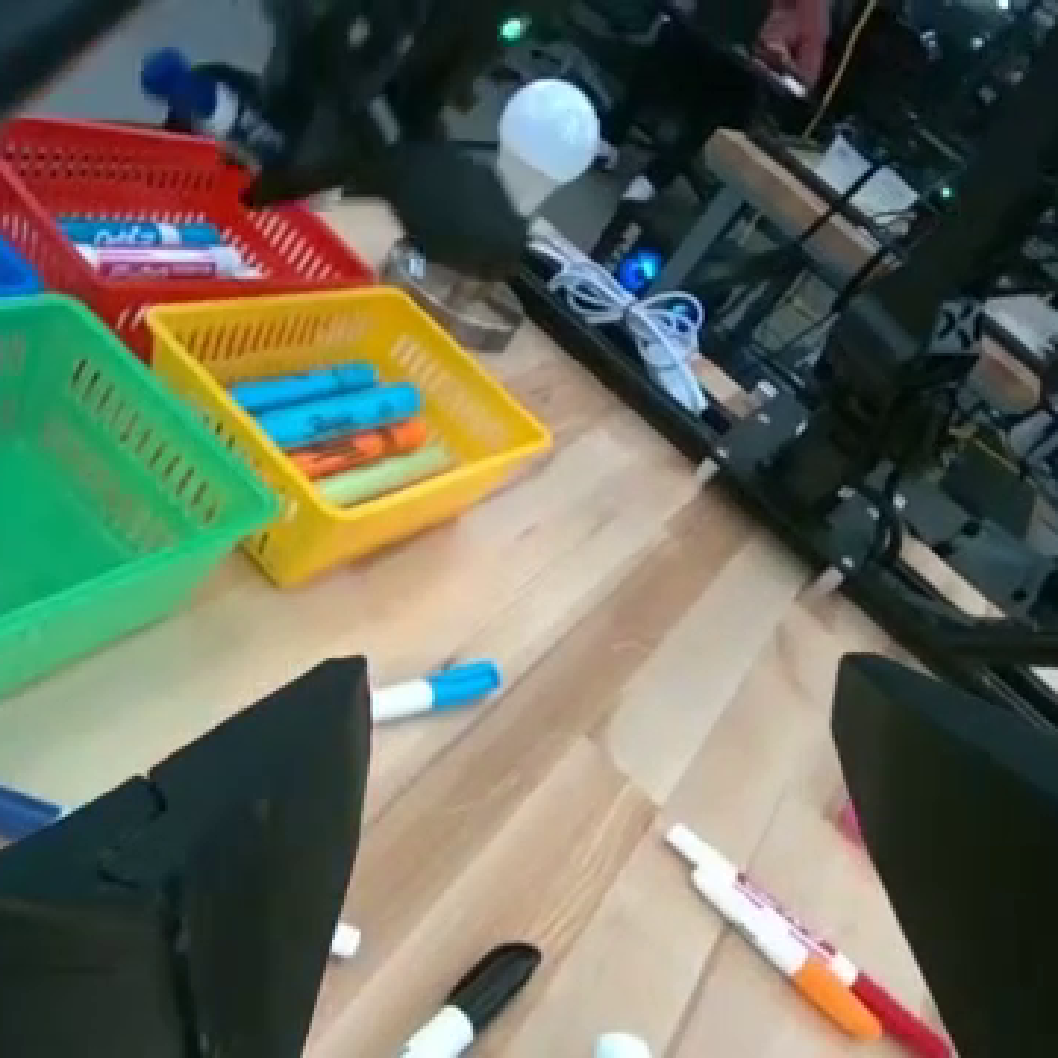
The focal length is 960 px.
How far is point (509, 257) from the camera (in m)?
0.365
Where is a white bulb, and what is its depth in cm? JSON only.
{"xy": [545, 130], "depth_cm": 54.4}
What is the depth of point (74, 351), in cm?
32.3
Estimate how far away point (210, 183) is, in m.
0.484
